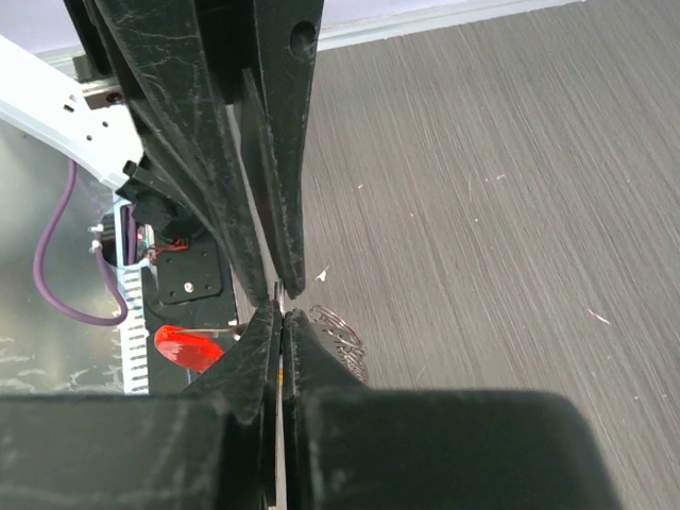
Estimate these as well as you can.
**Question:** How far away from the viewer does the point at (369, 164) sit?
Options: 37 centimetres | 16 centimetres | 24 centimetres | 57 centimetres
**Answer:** 57 centimetres

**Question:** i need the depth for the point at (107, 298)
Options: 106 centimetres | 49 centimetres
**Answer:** 49 centimetres

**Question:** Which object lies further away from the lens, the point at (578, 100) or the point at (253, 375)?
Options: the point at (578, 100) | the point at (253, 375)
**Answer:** the point at (578, 100)

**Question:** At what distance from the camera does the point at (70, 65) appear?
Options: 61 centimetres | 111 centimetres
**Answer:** 61 centimetres

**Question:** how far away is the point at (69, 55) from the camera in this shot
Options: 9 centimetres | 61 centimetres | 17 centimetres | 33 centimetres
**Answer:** 61 centimetres

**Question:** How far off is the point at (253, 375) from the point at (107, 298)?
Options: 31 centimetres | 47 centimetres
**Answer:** 47 centimetres

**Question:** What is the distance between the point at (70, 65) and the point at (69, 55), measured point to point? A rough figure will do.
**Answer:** 2 centimetres

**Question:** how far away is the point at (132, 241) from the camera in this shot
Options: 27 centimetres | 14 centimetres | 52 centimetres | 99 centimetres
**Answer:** 52 centimetres

